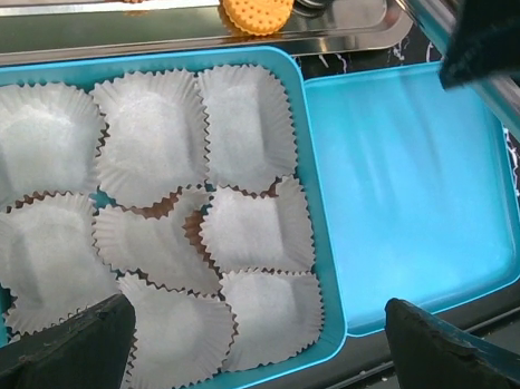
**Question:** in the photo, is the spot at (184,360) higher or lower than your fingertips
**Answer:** lower

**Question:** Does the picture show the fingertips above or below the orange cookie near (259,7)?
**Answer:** below

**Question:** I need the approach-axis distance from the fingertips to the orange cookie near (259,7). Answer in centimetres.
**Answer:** roughly 22.2 centimeters

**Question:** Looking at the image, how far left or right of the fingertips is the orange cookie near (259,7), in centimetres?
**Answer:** left 0.5 centimeters

